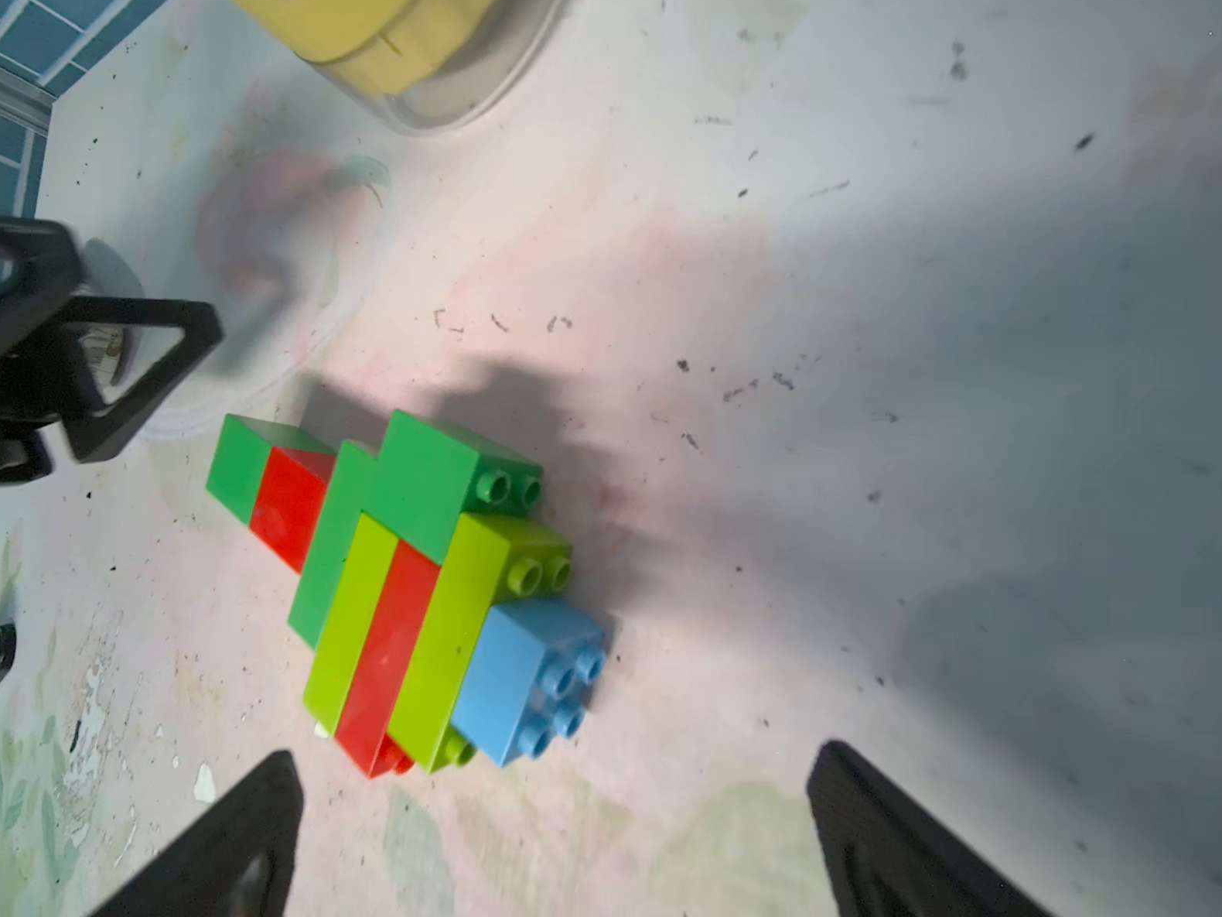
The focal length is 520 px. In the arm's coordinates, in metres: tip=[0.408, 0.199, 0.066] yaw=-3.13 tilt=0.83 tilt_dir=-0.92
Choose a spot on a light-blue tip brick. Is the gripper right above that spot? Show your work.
Light-blue tip brick: pixel (530, 679)
Spot straight below the gripper: (658, 702)
Offset right in the image ≈ -0.017 m
Offset up in the image ≈ 0.009 m
Image right, in the arm's axes = (cos(yaw), sin(yaw)) = (cos(-3.13), sin(-3.13)) = (-1.000, -0.012)
Image up, in the arm's axes = (-sin(yaw), cos(yaw)) = (0.012, -1.000)
Move = offset right · image right + offset up · image up = -0.017 · (-1.000, -0.012) + 0.009 · (0.012, -1.000) = (0.017, -0.009) m
Goal = tip + move = (0.408, 0.199) + (0.017, -0.009) = (0.425, 0.190) m
Length of the move = √(0.017² + (-0.009)²) = 0.019 m
Lined up (within 0.02 m)? 0.019 < 0.02, so yes
